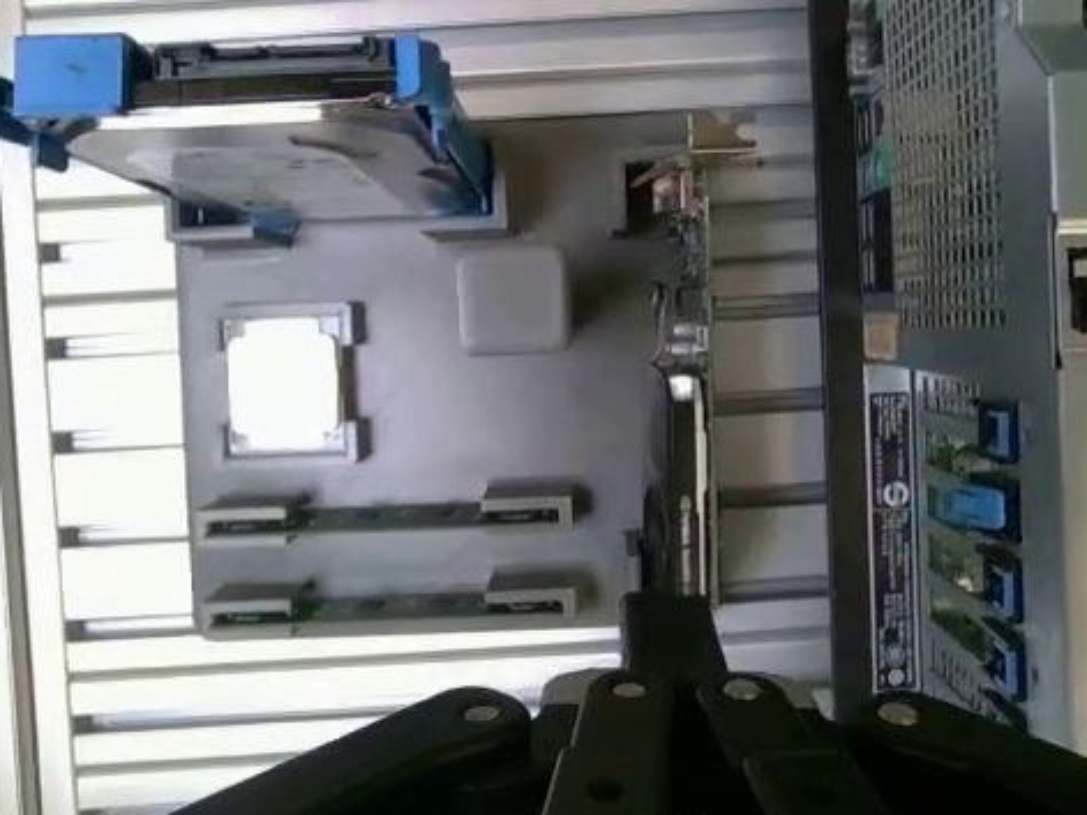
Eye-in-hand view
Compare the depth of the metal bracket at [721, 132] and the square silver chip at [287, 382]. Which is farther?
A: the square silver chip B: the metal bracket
A
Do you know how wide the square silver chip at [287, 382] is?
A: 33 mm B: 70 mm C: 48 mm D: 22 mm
C
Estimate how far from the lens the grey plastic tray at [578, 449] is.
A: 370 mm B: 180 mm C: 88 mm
A
